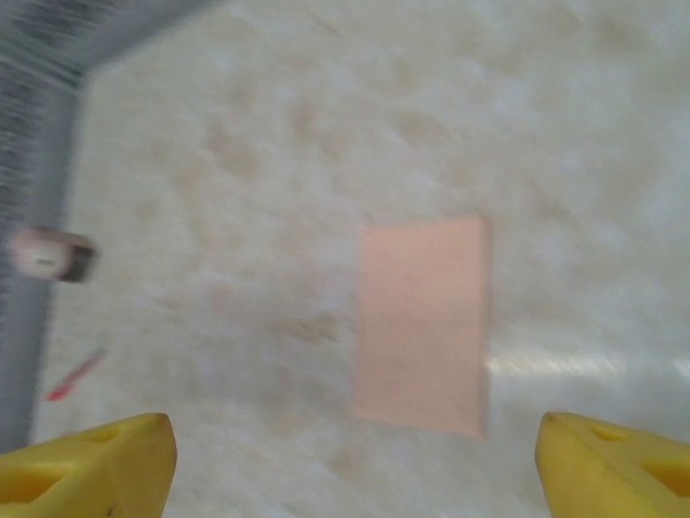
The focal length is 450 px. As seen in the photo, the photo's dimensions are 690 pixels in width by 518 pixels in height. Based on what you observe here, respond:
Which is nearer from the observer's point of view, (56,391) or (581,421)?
(581,421)

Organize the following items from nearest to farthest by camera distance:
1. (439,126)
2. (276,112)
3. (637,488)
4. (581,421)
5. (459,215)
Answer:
1. (637,488)
2. (581,421)
3. (459,215)
4. (439,126)
5. (276,112)

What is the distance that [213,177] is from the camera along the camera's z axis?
53.4cm

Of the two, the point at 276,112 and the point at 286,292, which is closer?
the point at 286,292

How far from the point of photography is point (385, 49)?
0.428 metres

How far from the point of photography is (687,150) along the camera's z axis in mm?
278

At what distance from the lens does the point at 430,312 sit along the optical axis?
35.1cm

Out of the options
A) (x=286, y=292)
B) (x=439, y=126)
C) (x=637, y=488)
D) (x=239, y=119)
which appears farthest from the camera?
(x=239, y=119)

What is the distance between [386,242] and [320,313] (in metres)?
0.089

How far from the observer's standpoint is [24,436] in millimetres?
712

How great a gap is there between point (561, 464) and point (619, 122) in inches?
11.64

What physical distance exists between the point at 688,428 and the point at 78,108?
977 mm

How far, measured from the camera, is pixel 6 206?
2.378 ft

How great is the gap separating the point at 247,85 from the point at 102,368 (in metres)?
0.407

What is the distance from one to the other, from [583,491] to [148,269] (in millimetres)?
576

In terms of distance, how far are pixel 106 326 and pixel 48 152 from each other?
38.5 centimetres

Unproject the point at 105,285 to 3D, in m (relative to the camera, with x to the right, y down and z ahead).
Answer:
(-0.329, 0.036, 0.621)

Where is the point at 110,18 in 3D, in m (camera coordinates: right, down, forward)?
(-0.359, -0.368, 0.694)

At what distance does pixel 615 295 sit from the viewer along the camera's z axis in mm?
285

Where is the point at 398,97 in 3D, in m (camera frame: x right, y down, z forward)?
(0.049, -0.146, 0.409)

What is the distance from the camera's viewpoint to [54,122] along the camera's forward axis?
79.6cm

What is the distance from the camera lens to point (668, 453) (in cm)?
7.1

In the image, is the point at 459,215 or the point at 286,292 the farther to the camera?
the point at 286,292
